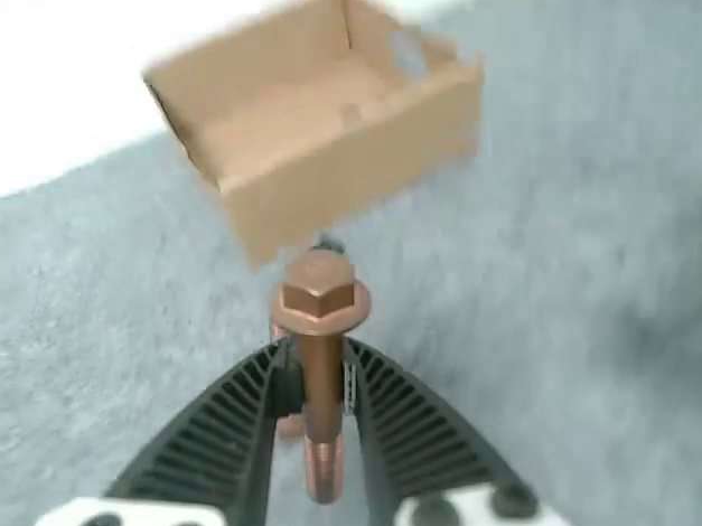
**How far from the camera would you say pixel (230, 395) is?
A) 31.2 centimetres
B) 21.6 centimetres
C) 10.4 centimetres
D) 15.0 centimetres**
C

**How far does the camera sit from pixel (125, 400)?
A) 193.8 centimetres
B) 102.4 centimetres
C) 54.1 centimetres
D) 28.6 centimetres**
D

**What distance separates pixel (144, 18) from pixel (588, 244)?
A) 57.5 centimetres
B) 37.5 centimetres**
B

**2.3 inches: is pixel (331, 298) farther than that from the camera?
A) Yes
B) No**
A

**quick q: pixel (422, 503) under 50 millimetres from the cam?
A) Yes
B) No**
B

